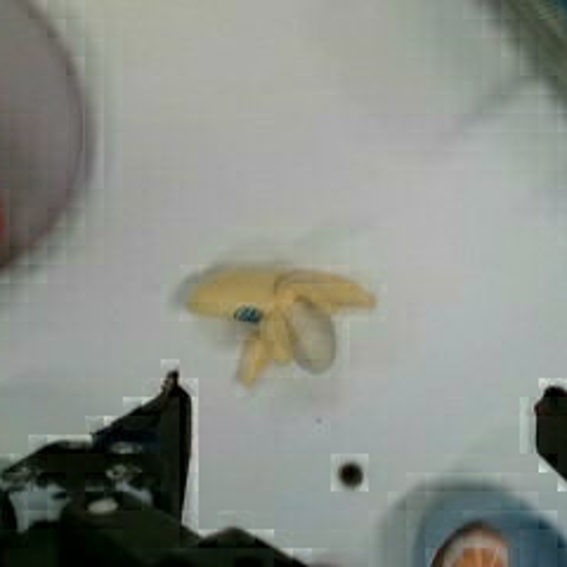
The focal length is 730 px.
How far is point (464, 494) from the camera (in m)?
0.502
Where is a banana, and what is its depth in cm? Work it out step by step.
Location: (279, 310)
Edge pixels: (279, 265), (279, 362)
Size in pixels = 362 - 265 = 97 px
True size ≈ 6.7 cm
Depth = focal length · true size / size in pixels = 730 · 6.7 / 97 = 50.4 cm
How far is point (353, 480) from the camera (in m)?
0.503
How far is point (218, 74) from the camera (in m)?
0.504
